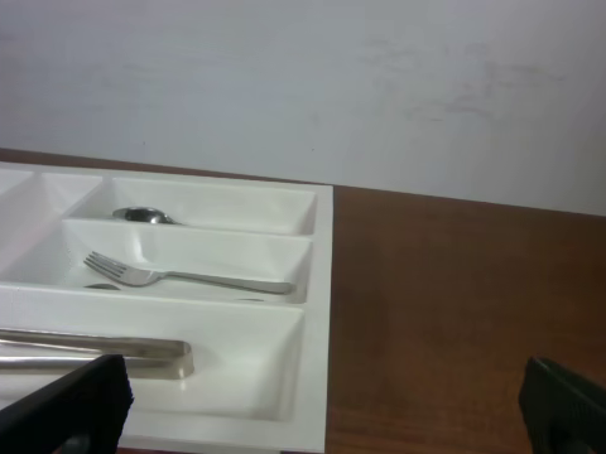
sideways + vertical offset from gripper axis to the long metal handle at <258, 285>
left: 6 centimetres, down: 15 centimetres
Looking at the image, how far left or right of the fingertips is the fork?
left: 19 centimetres
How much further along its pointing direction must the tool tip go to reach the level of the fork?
26 centimetres
